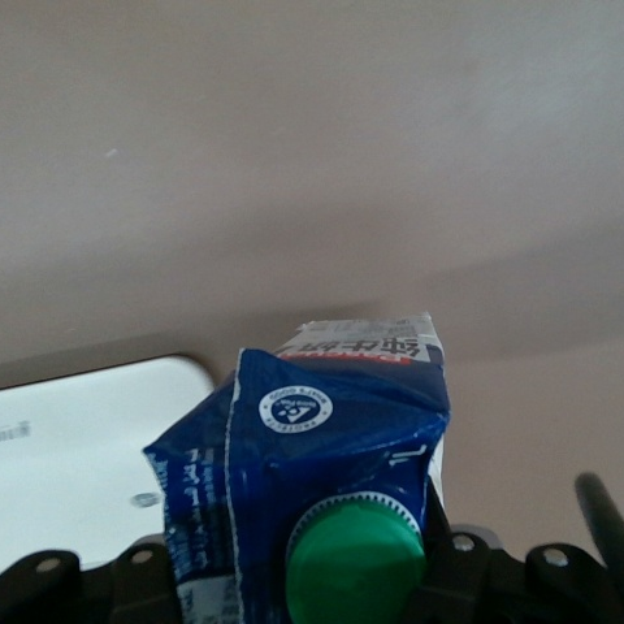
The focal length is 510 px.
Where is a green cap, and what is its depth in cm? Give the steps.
Location: (356, 560)
Endpoints: (286, 561), (425, 561)
Span in the image = 425 - 286 = 139 px
Actual span ≈ 3.0 cm
Distance from the camera = focal length · actual span / span in the image = 510 · 3.0 / 139 = 11.0 cm
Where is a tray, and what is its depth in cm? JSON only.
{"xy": [61, 469], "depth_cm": 47.4}
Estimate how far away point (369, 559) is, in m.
0.111
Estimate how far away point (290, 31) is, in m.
0.362
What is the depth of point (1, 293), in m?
0.432
